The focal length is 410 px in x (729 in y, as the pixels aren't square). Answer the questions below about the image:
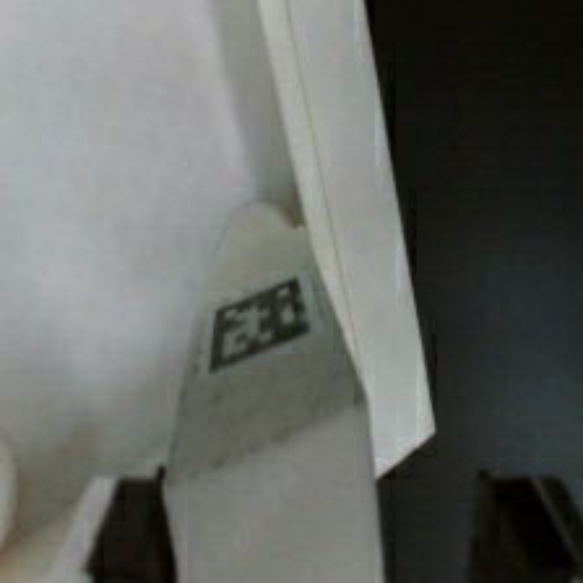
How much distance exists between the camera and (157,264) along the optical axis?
14.5 cm

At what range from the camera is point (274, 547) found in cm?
6.6

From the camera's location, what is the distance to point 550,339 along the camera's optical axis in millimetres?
171

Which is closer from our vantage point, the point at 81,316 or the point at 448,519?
the point at 81,316

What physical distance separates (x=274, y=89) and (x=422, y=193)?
59mm

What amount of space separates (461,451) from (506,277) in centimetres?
4.5

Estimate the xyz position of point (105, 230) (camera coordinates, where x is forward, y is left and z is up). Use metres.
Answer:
(0.141, 0.065, 0.011)

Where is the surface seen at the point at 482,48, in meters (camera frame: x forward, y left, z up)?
(0.148, -0.067, 0.048)

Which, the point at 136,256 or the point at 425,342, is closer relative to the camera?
the point at 136,256

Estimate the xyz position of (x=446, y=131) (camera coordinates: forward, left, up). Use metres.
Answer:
(0.151, -0.055, 0.032)

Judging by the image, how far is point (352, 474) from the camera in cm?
6.6

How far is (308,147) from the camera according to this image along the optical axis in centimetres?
11.9

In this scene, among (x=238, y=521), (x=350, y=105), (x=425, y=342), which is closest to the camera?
(x=238, y=521)

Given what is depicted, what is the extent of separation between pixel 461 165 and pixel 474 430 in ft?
0.211

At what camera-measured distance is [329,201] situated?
0.402ft

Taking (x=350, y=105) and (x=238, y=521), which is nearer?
(x=238, y=521)

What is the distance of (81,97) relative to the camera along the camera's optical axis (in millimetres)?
134

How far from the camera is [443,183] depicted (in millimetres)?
154

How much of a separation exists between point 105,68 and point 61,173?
0.025 m

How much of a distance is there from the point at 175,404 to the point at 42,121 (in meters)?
0.069

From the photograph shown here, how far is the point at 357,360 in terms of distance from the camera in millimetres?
132

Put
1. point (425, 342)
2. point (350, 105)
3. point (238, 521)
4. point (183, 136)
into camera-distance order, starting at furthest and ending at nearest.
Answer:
point (425, 342)
point (183, 136)
point (350, 105)
point (238, 521)
